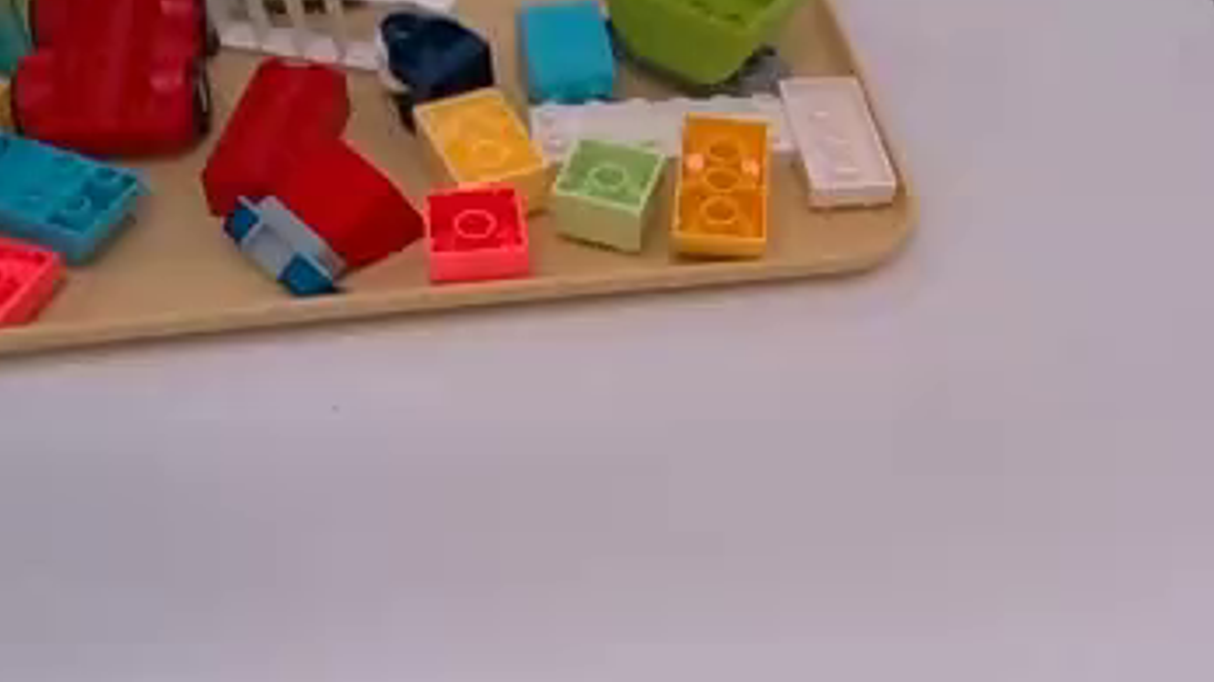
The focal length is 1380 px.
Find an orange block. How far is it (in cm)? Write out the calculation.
Pixel: (722, 201)
Edge pixels: (676, 187), (767, 187)
Apparent size = 767 - 676 = 91 px
Actual size: about 3.2 cm
Depth = focal length * actual size / apparent size = 1380 * 3.2 / 91 = 48.5 cm
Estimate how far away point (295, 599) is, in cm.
37.8
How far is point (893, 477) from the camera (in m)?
0.43
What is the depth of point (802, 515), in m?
0.41
